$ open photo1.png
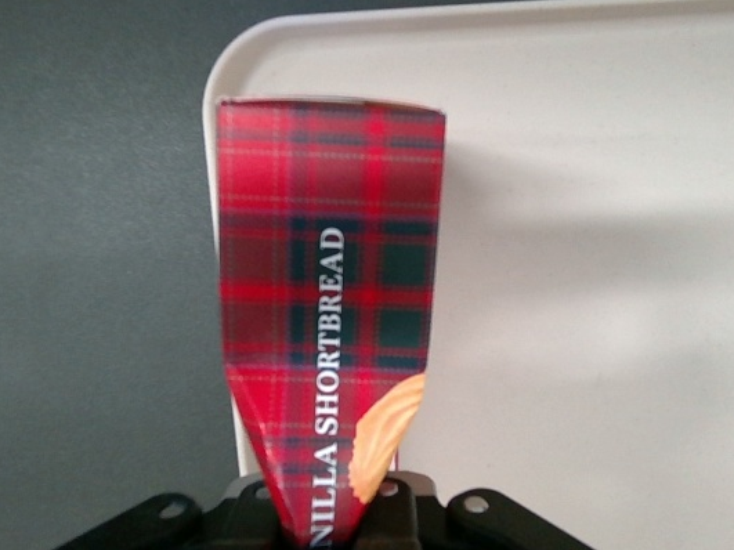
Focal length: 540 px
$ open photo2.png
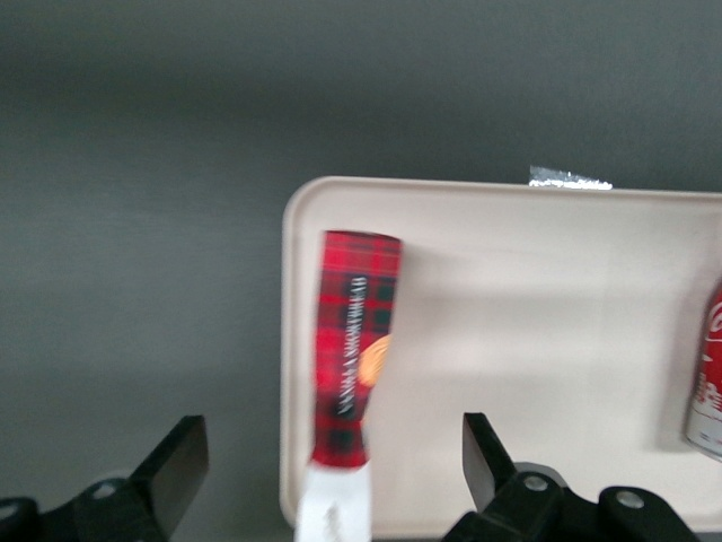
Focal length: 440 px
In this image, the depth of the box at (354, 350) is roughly 220 mm.
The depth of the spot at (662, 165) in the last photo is 334 mm.
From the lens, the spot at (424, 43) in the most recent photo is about 316 mm away.
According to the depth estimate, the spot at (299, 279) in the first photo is 102 mm from the camera.
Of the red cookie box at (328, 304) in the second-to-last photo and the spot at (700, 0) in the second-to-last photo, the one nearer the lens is the red cookie box at (328, 304) in the second-to-last photo.
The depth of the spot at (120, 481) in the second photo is 109 mm.
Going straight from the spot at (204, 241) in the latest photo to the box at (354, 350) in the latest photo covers 159 mm.
